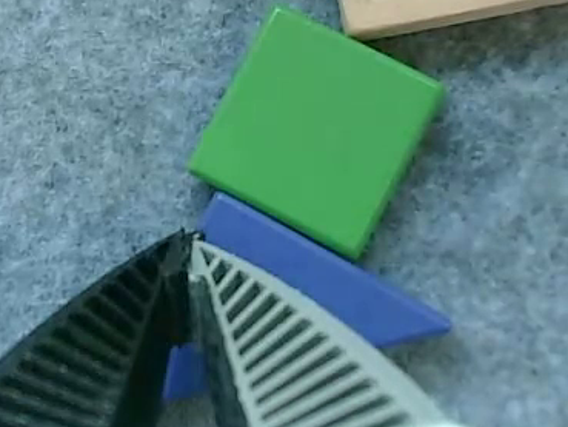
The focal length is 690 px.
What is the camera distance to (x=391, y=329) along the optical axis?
125 mm

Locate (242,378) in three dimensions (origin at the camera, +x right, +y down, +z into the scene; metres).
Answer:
(-0.005, 0.021, 0.092)

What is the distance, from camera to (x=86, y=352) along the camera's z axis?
99 millimetres

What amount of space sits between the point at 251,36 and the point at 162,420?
0.077 meters

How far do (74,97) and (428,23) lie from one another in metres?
0.070

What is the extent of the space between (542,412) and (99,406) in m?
0.084

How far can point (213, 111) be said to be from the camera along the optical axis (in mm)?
136

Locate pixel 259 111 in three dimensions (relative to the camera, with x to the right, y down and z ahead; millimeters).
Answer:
(-4, -18, 126)

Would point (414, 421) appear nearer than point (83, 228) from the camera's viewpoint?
Yes

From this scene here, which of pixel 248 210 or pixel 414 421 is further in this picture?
pixel 248 210

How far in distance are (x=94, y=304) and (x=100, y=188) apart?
3.5cm

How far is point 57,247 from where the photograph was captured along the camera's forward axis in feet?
0.453

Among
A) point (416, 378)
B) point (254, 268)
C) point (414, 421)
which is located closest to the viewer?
point (414, 421)

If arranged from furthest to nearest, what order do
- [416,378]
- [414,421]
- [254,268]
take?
[416,378], [254,268], [414,421]

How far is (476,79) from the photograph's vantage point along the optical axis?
133 mm

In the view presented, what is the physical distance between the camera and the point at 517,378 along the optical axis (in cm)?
13.4

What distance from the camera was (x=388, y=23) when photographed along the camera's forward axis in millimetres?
125

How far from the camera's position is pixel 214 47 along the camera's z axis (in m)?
0.135

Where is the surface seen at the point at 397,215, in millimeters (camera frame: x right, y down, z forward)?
(21, 0, 135)

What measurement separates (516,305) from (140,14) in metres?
0.091

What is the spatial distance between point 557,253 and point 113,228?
84 millimetres

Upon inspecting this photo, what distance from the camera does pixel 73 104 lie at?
13.7 centimetres
